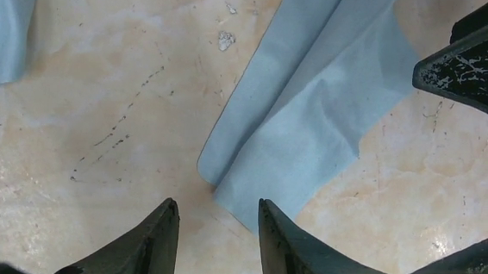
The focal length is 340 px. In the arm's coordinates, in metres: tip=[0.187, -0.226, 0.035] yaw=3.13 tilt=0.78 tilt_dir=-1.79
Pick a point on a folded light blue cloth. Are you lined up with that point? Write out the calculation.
Folded light blue cloth: pixel (307, 104)
Going straight down, the gripper lands at: (209, 197)
Offset right in the image ~ 0.049 m
Offset up in the image ~ 0.047 m
Image right, in the arm's axes = (cos(yaw), sin(yaw)) = (cos(3.13), sin(3.13)) = (-1.000, 0.012)
Image up, in the arm's axes = (-sin(yaw), cos(yaw)) = (-0.012, -1.000)
Move = offset right * image right + offset up * image up = 0.049 * (-1.000, 0.012) + 0.047 * (-0.012, -1.000) = (-0.050, -0.046) m
New position = tip + move = (0.187, -0.226) + (-0.050, -0.046) = (0.137, -0.272) m
Distance to move = sqrt((-0.050)**2 + (-0.046)**2) = 0.068 m
Lined up (within 0.02 m)? 0.068 >= 0.02, so no
